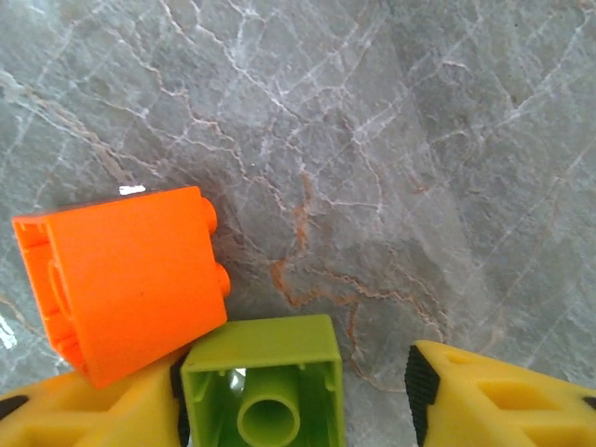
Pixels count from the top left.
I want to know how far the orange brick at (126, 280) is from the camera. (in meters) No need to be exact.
0.07 m

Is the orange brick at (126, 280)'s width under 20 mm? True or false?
False

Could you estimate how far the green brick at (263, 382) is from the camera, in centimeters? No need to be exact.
8 cm

